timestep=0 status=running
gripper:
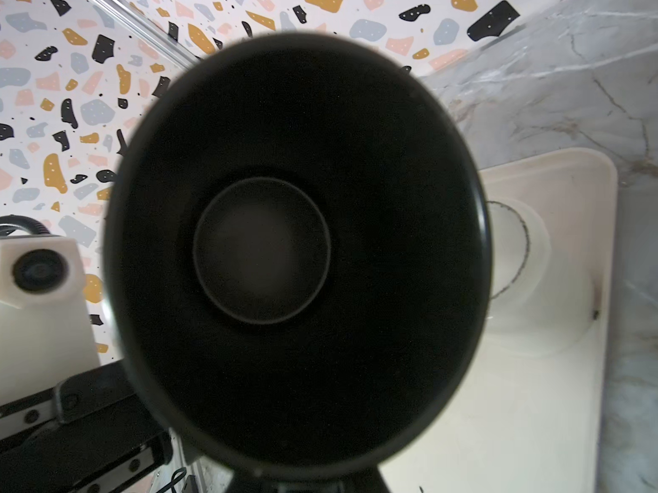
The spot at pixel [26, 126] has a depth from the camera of 20.6 inches.
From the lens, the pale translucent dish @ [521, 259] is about 6.4 inches away.
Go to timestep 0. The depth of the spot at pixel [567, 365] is 7.7 inches.
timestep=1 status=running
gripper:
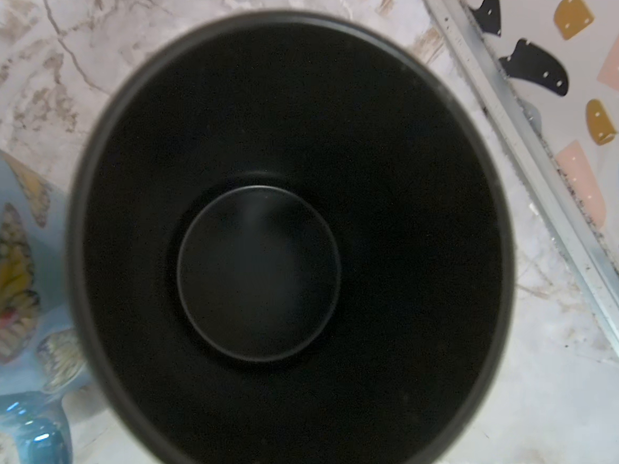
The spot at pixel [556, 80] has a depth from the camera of 9.6 inches.
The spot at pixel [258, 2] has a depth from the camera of 8.3 inches.
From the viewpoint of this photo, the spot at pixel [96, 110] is 7.4 inches away.
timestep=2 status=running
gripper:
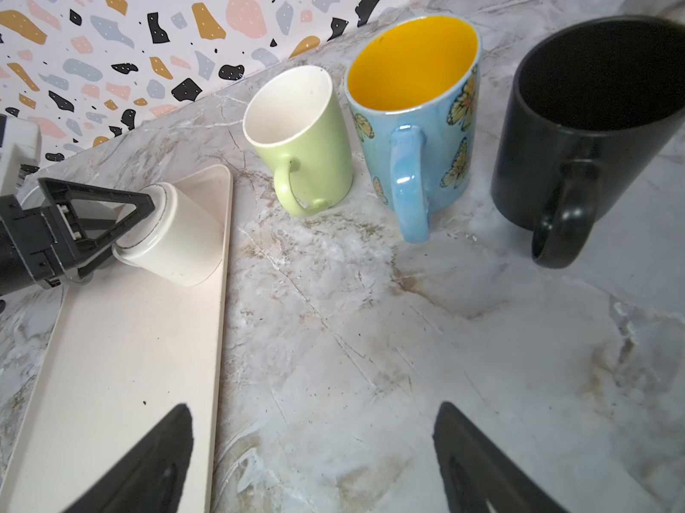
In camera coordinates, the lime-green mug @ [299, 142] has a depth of 8.5 inches.
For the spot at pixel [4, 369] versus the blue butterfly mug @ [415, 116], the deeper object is the spot at pixel [4, 369].
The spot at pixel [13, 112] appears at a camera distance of 20.2 inches.
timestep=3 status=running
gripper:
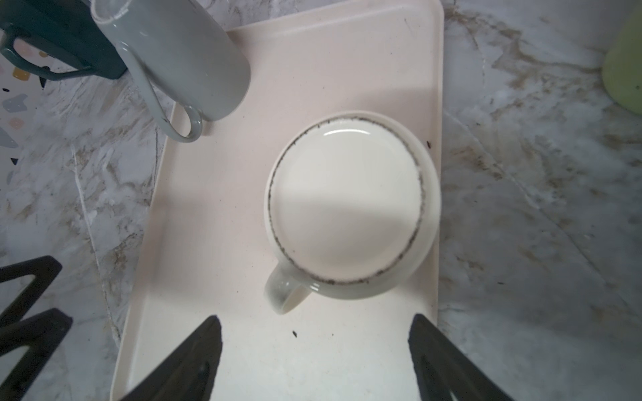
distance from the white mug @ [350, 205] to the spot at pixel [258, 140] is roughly 6.0 inches
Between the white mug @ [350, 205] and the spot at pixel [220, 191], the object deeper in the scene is the spot at pixel [220, 191].
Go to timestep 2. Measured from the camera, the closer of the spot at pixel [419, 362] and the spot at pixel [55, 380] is the spot at pixel [419, 362].
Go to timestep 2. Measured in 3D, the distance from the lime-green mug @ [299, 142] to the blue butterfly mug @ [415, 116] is 3.4 inches.
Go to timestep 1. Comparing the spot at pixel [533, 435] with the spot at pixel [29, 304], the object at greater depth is the spot at pixel [533, 435].
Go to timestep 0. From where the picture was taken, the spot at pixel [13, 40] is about 19.9 inches away.
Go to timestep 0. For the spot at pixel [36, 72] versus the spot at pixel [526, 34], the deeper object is the spot at pixel [36, 72].
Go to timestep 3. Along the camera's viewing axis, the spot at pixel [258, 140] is 8.7 inches out.
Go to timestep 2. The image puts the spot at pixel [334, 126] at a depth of 9.0 inches.
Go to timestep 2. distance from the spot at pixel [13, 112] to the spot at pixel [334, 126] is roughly 29.1 inches
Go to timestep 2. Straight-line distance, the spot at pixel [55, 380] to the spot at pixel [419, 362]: 16.9 inches.
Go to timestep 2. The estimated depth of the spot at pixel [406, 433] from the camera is 8.2 inches.
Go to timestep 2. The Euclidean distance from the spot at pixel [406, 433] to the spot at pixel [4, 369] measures 21.7 inches.
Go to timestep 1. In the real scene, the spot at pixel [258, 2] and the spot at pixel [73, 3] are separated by 4.1 inches, point to point.
